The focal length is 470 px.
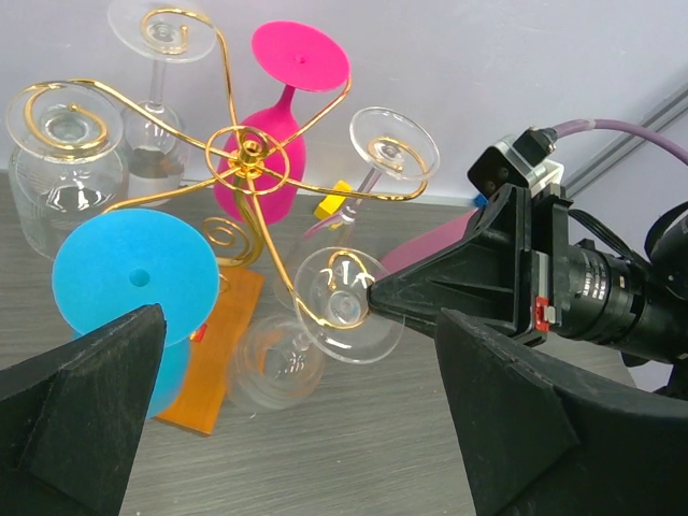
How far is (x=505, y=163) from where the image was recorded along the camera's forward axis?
1.089 ft

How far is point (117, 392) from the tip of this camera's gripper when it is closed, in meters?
0.058

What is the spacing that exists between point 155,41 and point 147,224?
5.83 inches

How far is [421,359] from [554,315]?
1.429 ft

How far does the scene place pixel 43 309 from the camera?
1.620 ft

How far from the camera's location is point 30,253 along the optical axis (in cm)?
51.8

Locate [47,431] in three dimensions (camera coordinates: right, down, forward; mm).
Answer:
(-53, 31, 78)

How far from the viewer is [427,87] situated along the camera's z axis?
0.649 meters

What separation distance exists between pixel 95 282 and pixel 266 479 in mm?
382

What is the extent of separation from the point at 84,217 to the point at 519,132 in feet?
2.324

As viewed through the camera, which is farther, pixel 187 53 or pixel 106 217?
pixel 187 53

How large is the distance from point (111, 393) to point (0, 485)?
0.128ft

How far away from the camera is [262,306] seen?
611 millimetres

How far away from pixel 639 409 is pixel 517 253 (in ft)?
0.721

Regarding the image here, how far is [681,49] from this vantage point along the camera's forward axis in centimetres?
71.4

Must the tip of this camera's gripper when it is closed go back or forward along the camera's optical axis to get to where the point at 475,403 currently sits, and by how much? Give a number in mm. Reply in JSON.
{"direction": "back", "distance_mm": 31}

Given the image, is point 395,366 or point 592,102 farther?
point 592,102

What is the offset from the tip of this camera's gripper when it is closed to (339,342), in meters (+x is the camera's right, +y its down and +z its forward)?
(0.012, 0.028, 0.108)

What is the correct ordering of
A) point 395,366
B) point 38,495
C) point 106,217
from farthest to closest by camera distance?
1. point 395,366
2. point 106,217
3. point 38,495

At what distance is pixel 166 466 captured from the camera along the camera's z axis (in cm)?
47.0

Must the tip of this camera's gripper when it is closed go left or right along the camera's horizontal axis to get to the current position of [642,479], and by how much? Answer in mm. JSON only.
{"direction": "right", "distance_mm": 54}

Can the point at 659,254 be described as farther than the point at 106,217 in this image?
Yes

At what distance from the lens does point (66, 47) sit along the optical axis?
462 millimetres

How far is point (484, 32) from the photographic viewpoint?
59.4cm

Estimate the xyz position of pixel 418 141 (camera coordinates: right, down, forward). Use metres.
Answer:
(0.054, -0.085, 0.344)

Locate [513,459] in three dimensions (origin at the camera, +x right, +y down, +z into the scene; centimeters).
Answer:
(3.4, 4.1, 9.7)

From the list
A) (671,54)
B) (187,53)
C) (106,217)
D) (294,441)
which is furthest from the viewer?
(671,54)
